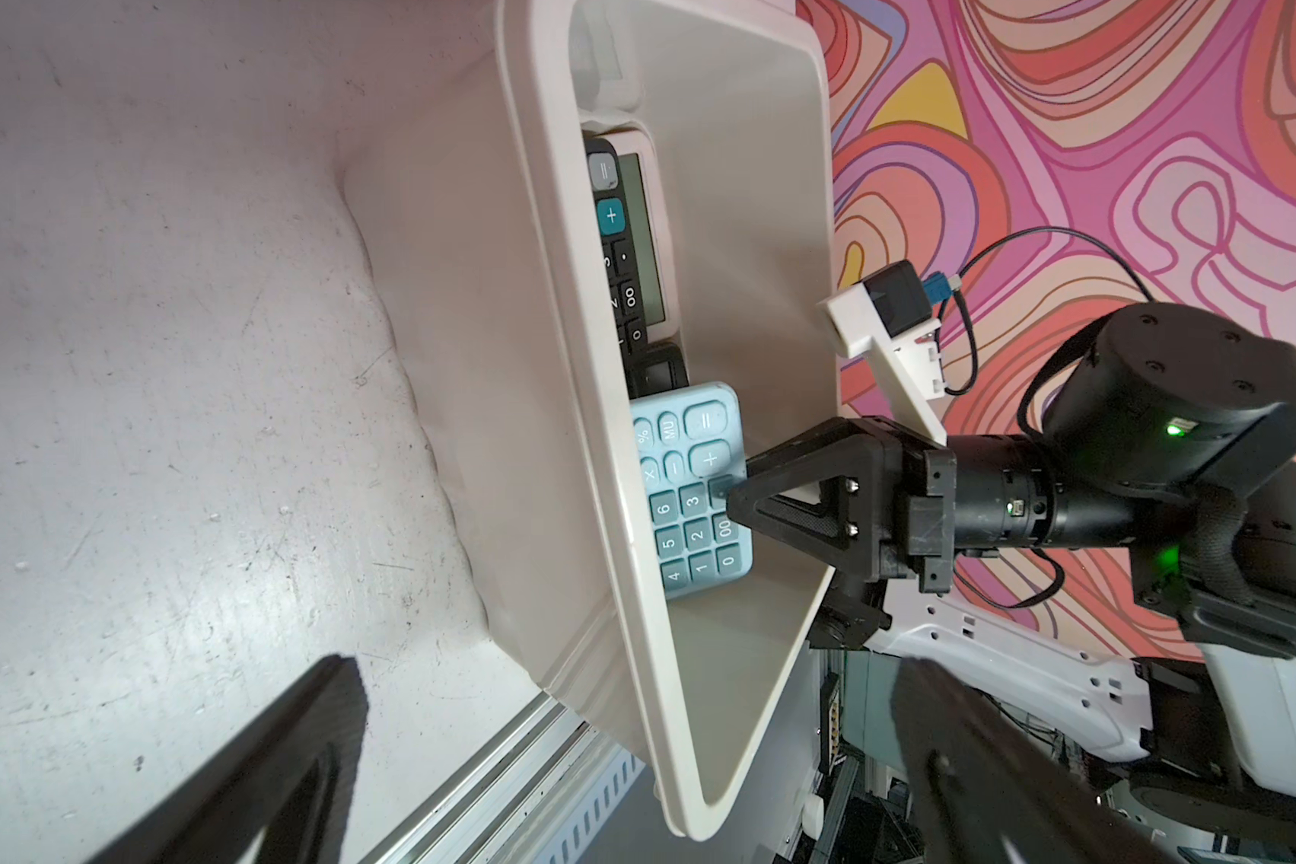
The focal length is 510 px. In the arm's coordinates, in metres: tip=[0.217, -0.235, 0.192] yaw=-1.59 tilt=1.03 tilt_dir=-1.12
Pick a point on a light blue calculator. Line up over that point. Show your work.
Light blue calculator: pixel (686, 421)
Going straight down, the gripper lands at: (267, 523)
Gap right in the picture ≈ 0.133 m
Gap up in the picture ≈ 0.031 m
Picture right, in the arm's axes = (cos(yaw), sin(yaw)) = (cos(-1.59), sin(-1.59)) = (-0.019, -1.000)
Picture up, in the arm's axes = (-sin(yaw), cos(yaw)) = (1.000, -0.019)
Move = gap right × picture right + gap up × picture up = 0.133 × (-0.019, -1.000) + 0.031 × (1.000, -0.019) = (0.028, -0.134) m
Goal = tip + move = (0.217, -0.235) + (0.028, -0.134) = (0.245, -0.369) m
Distance to move = √(0.028² + (-0.134)²) = 0.137 m
Lined up already (within 0.02 m)? 0.137 ≥ 0.02, so no
